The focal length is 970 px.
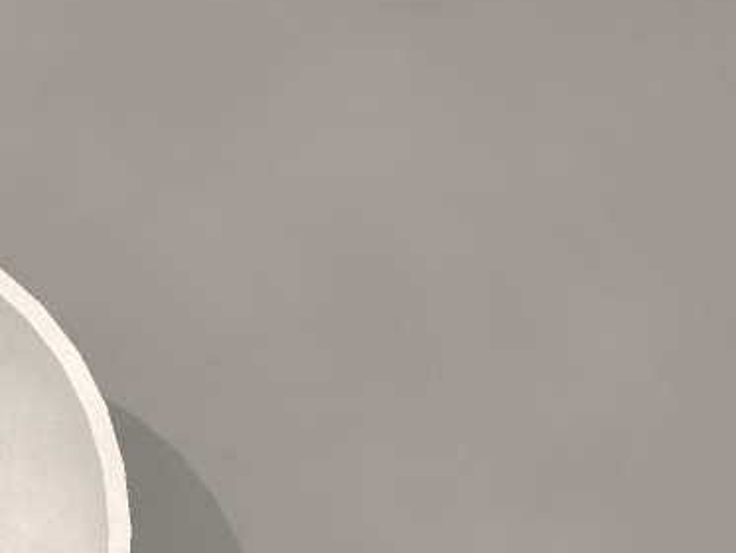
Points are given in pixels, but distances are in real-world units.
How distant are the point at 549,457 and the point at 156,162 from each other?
0.093 meters

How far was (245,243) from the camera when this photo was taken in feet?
0.604

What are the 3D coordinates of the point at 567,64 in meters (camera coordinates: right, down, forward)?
(0.041, -0.044, 0.210)

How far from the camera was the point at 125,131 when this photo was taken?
0.623ft

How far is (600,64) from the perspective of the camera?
0.211 metres

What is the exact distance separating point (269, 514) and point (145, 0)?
0.109 m

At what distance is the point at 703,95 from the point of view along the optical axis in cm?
21.1

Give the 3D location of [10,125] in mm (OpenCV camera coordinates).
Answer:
(-70, -30, 187)

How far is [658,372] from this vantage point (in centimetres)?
18.6

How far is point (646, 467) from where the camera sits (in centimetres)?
17.9

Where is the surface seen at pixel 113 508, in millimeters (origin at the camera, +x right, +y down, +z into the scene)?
(-36, 32, 131)

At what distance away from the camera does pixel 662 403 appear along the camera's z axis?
18.4 cm

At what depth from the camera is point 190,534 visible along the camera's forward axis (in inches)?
6.37

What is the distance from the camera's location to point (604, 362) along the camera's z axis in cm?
18.5
